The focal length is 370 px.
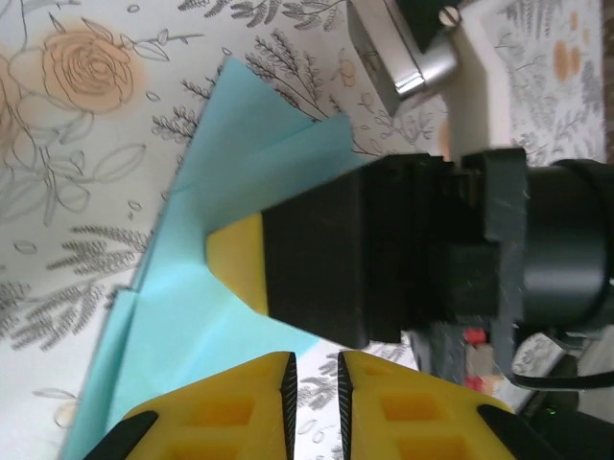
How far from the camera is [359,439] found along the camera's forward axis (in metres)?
0.061

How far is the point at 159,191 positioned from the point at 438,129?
0.609 ft

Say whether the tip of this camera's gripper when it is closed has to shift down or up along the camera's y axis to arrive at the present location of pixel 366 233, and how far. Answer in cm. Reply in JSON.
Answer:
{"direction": "up", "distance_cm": 3.3}

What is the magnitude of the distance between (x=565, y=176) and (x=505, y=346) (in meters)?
0.062

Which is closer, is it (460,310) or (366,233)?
(460,310)

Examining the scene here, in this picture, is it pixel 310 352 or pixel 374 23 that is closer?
pixel 374 23

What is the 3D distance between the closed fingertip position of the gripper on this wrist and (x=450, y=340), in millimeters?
35

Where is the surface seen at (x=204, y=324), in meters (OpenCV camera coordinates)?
(-0.043, 0.038, 0.153)

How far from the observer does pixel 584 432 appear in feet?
1.074

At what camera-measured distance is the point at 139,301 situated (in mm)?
136

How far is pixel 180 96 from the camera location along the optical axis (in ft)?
0.466

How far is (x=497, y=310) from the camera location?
9.1cm

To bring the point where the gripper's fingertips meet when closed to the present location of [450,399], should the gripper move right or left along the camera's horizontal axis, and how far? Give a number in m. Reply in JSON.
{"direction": "right", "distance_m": 0.023}

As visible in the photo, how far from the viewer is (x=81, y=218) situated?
124 millimetres

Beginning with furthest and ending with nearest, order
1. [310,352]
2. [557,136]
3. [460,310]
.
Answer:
1. [557,136]
2. [310,352]
3. [460,310]

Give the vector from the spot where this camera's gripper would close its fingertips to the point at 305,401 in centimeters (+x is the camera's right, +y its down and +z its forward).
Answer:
(-0.4, 5.2, 9.5)

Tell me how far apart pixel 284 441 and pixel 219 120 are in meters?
0.124

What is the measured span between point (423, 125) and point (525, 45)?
17.0 cm

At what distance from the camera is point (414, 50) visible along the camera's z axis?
11.7 centimetres

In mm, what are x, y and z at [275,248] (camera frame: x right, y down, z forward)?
(-11, 6, 121)

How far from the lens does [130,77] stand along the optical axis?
0.131 metres

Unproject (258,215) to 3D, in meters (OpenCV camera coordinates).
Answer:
(-0.017, -0.005, 0.121)

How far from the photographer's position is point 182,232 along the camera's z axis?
145 millimetres

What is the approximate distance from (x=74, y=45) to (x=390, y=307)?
0.134m

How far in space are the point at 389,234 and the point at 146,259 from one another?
0.290 feet

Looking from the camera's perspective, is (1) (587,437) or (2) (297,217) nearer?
(2) (297,217)

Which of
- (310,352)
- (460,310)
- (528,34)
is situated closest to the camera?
(460,310)
